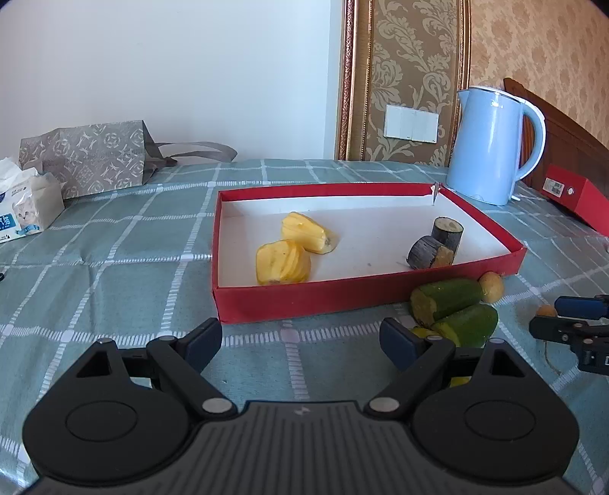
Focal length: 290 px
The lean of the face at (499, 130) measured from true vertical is 5 deg.
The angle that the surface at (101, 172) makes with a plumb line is 30 deg.
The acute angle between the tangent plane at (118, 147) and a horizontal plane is 83 deg.
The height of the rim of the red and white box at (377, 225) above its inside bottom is 3 cm.
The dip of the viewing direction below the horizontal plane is 31 deg.
